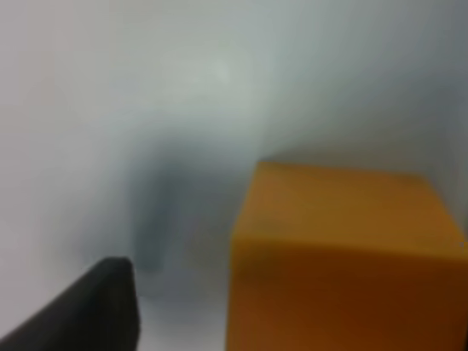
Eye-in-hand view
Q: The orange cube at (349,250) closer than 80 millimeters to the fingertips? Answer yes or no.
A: yes
